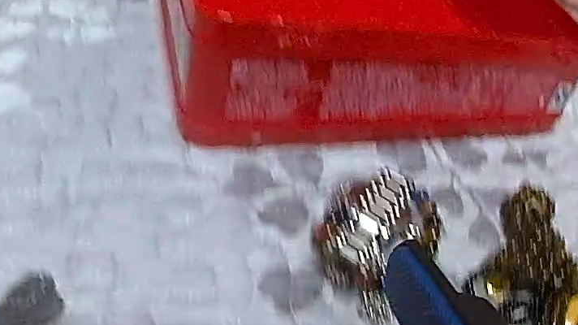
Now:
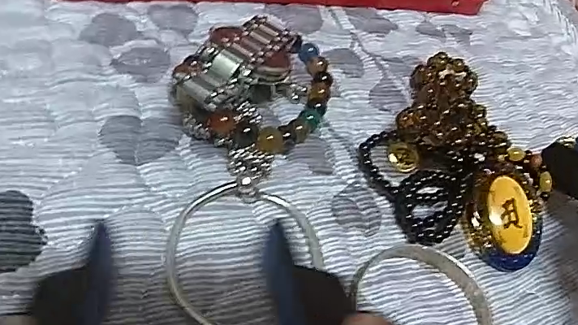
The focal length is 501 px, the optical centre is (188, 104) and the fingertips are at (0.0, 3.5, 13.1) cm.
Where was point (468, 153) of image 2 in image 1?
[548, 278]
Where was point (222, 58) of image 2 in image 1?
[365, 221]
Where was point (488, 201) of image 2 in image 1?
[565, 318]
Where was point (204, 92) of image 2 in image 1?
[354, 254]
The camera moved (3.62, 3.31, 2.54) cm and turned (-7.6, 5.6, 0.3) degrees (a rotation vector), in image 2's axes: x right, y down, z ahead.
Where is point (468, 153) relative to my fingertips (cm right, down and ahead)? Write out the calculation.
In image 1: (548, 278)
Lens distortion: too large to triangulate
Estimated depth ≈ 15.7 cm
Right of the camera ≈ 9.9 cm
Down from the camera ≈ 1.7 cm
From the fingertips = (right, down, depth) - fingertips = (9.9, 1.7, 15.7) - (0.0, 3.5, 13.1) = (9.9, -1.8, 2.6) cm
Between the fingers? no
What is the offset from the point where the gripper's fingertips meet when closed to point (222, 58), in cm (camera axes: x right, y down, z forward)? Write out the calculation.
In image 1: (365, 221)
Lens distortion: too large to triangulate
Estimated depth ≈ 15.5 cm
Right of the camera = (x - centre x) * depth / focal length = (222 - 188) * 15.5 / 501 = 1.1 cm
Down from the camera = (y - centre y) * depth / focal length = (58 - 104) * 15.5 / 501 = -1.4 cm
From the fingertips = (right, down, depth) - fingertips = (1.1, -1.4, 15.5) - (0.0, 3.5, 13.1) = (1.1, -4.9, 2.4) cm
Between the fingers? no
